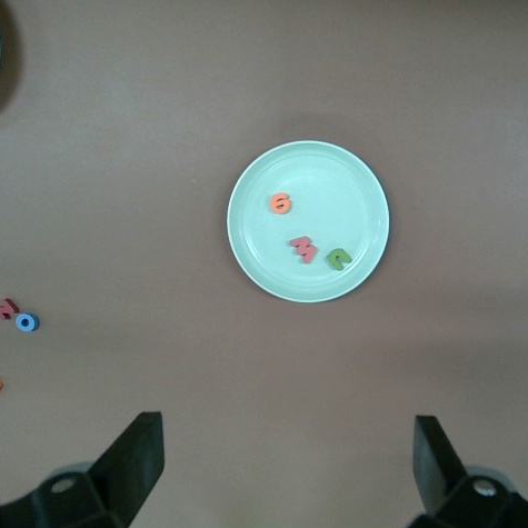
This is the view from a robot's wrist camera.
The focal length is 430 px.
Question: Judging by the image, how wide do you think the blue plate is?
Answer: 198 millimetres

